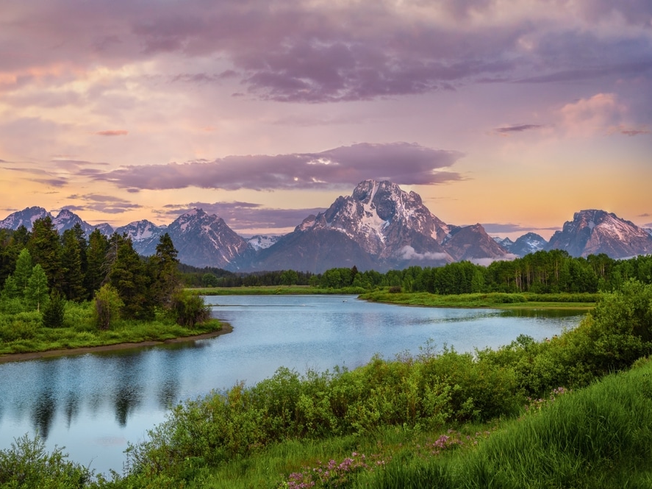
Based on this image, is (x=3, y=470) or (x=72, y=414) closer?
(x=3, y=470)

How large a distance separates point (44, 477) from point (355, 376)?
11539 mm

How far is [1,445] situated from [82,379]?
17373 millimetres

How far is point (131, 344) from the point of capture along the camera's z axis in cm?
6364

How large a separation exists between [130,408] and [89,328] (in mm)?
39010

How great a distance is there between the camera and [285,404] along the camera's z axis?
1896 centimetres

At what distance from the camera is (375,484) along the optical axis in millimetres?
6715

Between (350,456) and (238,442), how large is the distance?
188 inches

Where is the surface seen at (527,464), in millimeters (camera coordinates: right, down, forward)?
(2848, 3113, 7077)

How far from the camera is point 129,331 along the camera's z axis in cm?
6667

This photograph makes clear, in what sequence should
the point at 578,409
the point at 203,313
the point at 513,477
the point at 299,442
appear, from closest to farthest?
the point at 513,477
the point at 578,409
the point at 299,442
the point at 203,313

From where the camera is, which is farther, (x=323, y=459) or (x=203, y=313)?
(x=203, y=313)

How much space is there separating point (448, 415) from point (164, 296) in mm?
67289

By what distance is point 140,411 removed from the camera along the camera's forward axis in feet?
99.3

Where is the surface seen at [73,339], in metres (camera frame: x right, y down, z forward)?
(-30.78, 11.55, 59.88)

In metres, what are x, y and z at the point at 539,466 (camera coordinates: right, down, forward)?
(3.01, 3.12, 7.04)

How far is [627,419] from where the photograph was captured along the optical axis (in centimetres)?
840

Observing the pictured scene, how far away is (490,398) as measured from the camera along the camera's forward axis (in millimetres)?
17209

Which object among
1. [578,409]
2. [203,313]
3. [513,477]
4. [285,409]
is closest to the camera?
[513,477]

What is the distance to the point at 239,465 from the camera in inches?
534

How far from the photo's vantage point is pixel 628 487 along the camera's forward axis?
6.64 metres

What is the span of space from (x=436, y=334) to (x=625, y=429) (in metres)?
63.9

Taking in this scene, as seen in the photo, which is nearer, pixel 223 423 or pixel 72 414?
pixel 223 423
